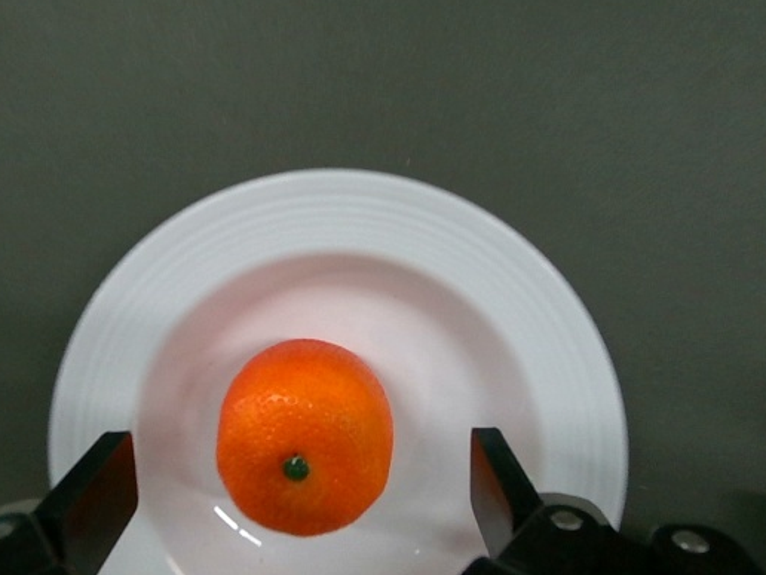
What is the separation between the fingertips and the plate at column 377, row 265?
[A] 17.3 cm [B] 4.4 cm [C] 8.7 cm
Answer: C
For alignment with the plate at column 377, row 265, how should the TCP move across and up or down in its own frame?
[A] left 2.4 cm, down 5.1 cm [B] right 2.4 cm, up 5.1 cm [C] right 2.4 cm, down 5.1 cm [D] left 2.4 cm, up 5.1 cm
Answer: B
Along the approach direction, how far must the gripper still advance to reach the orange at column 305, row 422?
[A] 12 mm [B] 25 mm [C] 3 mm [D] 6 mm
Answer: B
